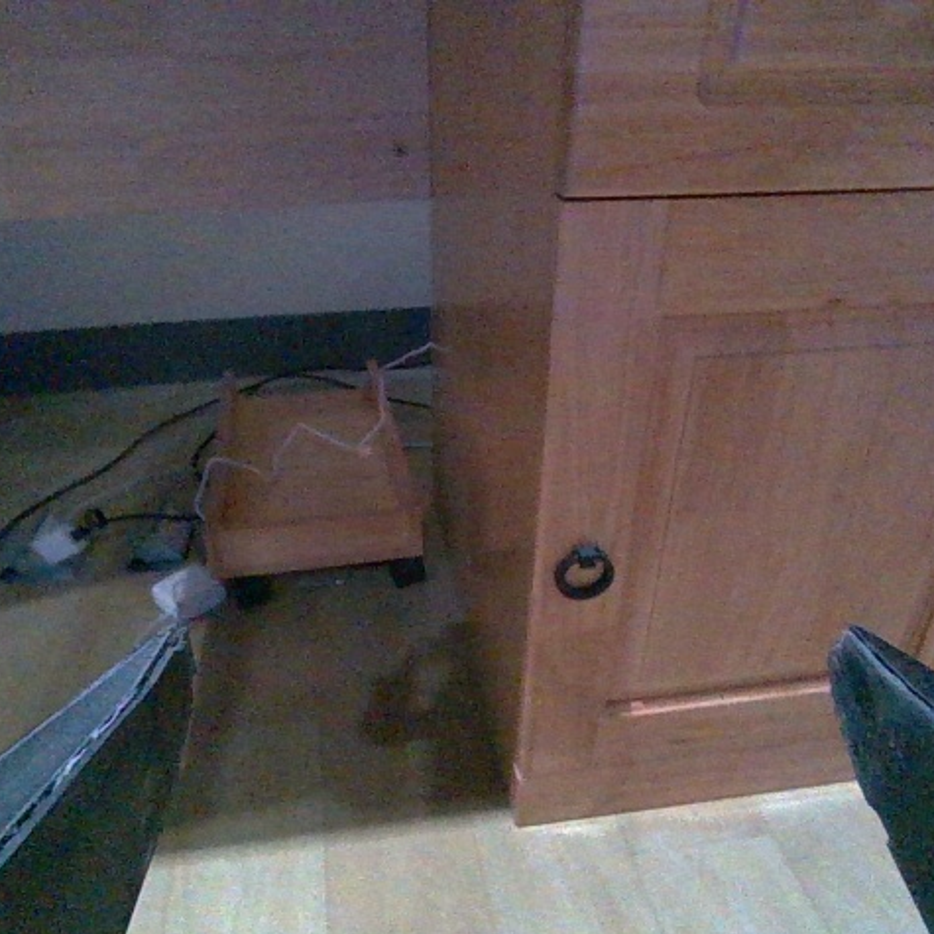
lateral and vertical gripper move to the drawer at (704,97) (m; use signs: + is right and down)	0.117, -0.042
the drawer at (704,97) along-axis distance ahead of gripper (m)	0.340
